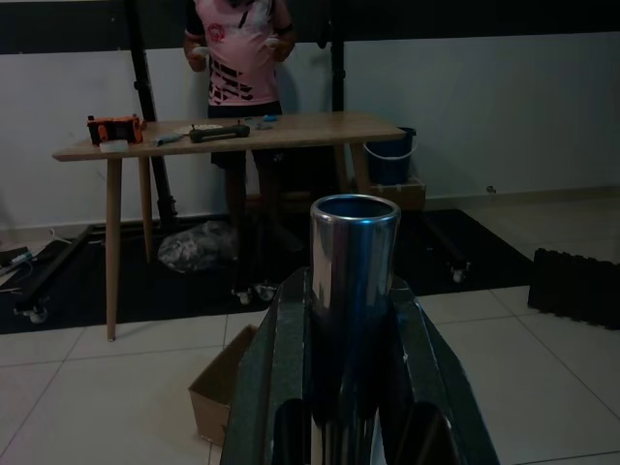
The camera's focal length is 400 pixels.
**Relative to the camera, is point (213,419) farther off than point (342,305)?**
yep

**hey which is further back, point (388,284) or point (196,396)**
point (196,396)

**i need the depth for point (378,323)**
approximately 7.8cm

